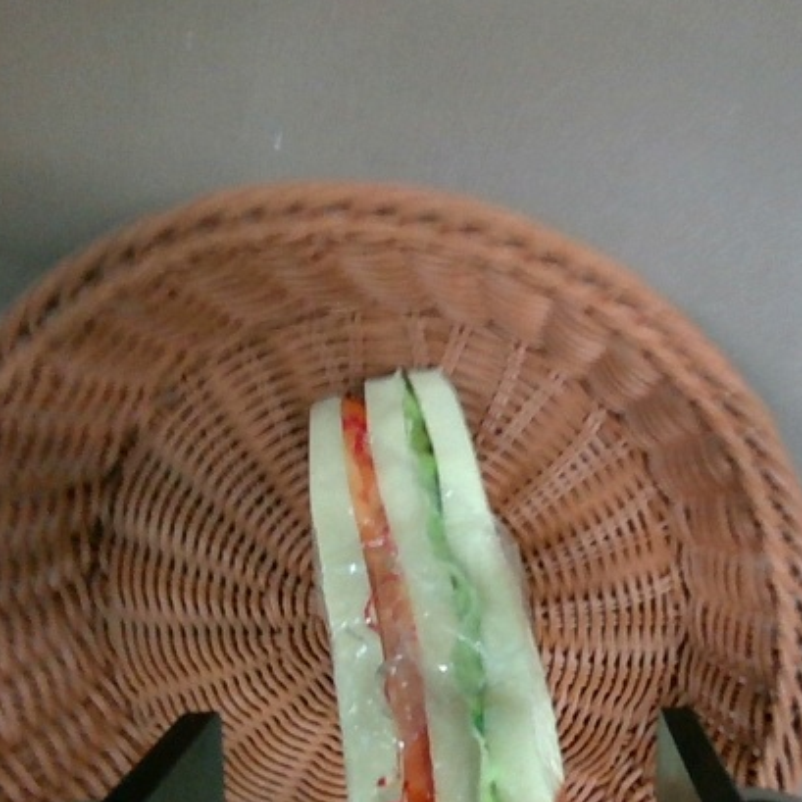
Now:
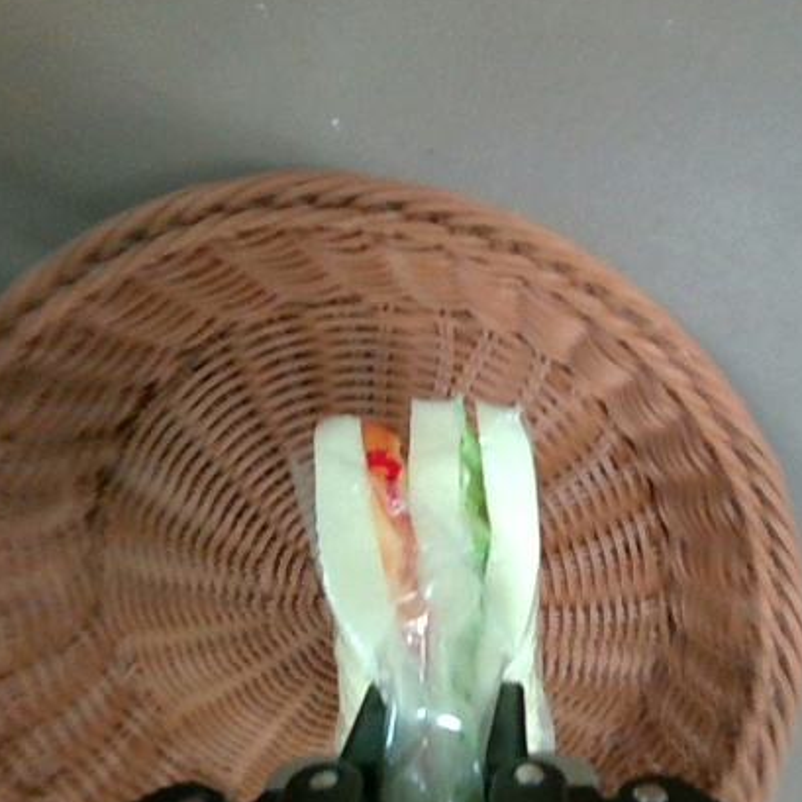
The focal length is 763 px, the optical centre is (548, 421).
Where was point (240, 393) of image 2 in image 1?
[220, 424]
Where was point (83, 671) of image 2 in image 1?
[99, 734]
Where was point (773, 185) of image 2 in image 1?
[722, 137]
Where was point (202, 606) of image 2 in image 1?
[212, 649]
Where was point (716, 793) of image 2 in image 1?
[762, 764]
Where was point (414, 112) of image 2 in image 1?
[354, 120]
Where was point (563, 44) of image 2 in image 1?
[491, 30]
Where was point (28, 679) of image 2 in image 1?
[43, 749]
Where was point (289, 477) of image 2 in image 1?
[280, 502]
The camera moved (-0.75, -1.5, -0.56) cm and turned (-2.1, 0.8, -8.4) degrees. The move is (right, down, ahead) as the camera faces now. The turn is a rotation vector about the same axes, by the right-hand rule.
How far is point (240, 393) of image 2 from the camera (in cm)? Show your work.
In image 1: (220, 424)
Lens distortion: small
With the camera's turn undone = (220, 424) rotated by (2.1, -0.8, 8.4) degrees = (212, 347)
Shift in y = 347 − 393 = -46 px
Pixels from centre = 347 − 421 = -74 px
Depth = (focal length × move down − pixels from centre × move ahead) ÷ shift = (763 × (-1.5) − (-74) × (-0.56)) ÷ (-46) = (-1144.5 − 41.44) ÷ (-46) = -1185.94 ÷ (-46) = 25.8 cm
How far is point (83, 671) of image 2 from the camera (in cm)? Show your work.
In image 1: (99, 734)
Lens distortion: small
With the camera's turn undone = (99, 734) rotated by (2.1, -0.8, 8.4) degrees = (52, 635)
Shift in y = 635 − 671 = -36 px
Pixels from centre = 635 − 421 = 214 px
Depth = (focal length × move down − pixels from centre × move ahead) ÷ shift = (763 × (-1.5) − 214 × (-0.56)) ÷ (-36) = (-1144.5 − (-119.84)) ÷ (-36) = -1024.66 ÷ (-36) = 28.5 cm
